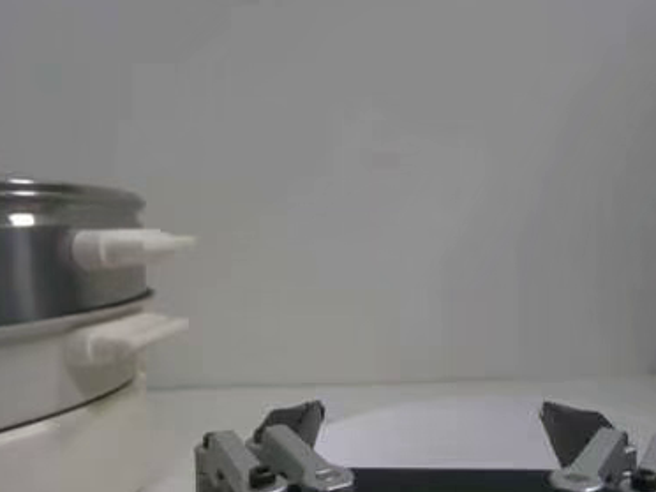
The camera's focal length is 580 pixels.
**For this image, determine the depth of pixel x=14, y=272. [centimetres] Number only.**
34.7

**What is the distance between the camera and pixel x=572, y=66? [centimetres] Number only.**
67.0

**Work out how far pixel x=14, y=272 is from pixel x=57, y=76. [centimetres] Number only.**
48.1

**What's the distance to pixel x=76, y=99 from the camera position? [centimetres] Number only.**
74.9

